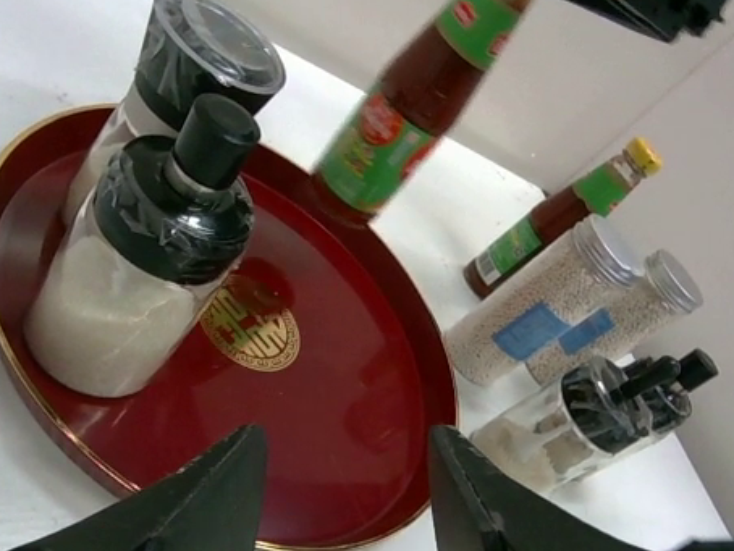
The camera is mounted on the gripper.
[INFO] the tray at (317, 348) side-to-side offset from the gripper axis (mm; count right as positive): -26
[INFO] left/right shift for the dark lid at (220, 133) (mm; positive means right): -43
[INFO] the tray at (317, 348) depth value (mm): 408
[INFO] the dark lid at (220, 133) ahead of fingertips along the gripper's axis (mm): 113
